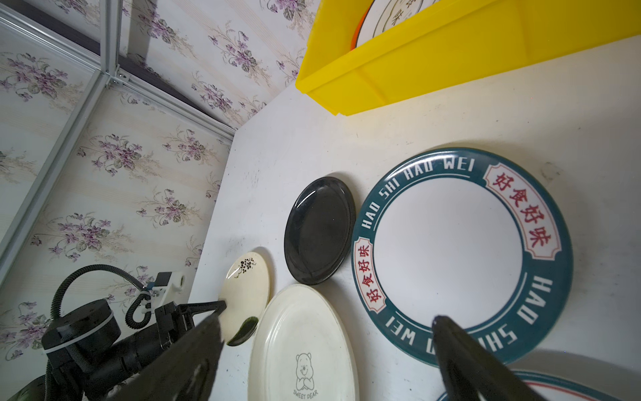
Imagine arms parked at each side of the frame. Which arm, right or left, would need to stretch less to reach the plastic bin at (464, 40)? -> right
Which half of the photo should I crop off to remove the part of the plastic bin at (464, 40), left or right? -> right
